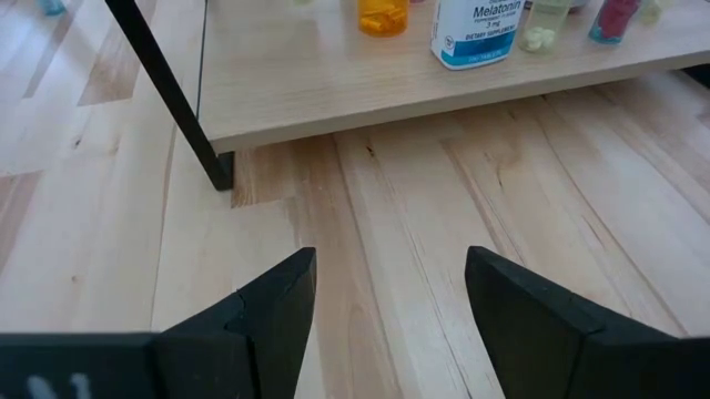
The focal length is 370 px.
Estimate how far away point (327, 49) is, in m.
0.271
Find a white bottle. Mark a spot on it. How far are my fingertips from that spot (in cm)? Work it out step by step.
Where the fingertips would meet: at (399, 263), depth ≈ 10.9 cm
White bottle: at (474, 28), depth ≈ 21.8 cm
Forward = object depth - fingertip depth = 21.8 - 10.9 = 10.9 cm
Right of the fingertips ≈ 5.6 cm
Down from the fingertips ≈ -12.3 cm
Distance = √(forward² + right² + down²) = √(10.9² + 5.6² + (-12.3)²) = 17.4 cm
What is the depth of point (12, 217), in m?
0.242
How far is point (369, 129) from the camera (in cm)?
28.3
